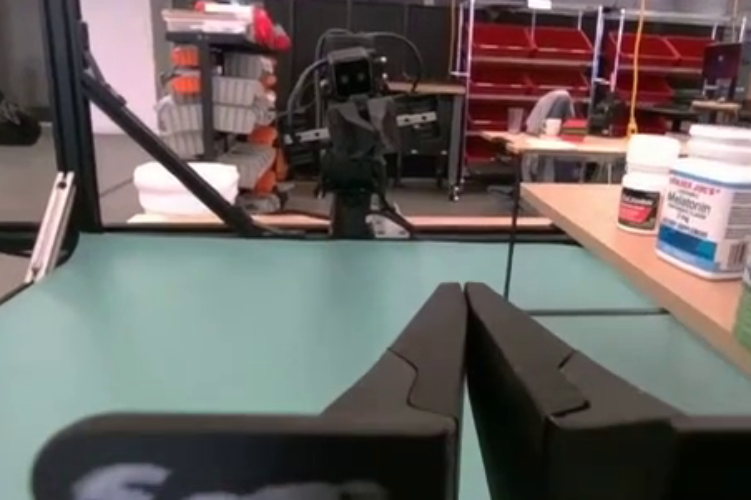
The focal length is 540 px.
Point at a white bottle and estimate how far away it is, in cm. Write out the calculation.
Pixel: (716, 176)
Endpoints: (693, 273), (730, 128)
Apparent span = √((730 − 693)² + (273 − 128)²) = 150 px
Physical span ≈ 8.4 cm
Depth = focal length × physical span ÷ apparent span = 540 × 8.4 ÷ 150 = 30.2 cm
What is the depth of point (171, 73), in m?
2.552
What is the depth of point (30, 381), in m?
0.421
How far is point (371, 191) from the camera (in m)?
0.766
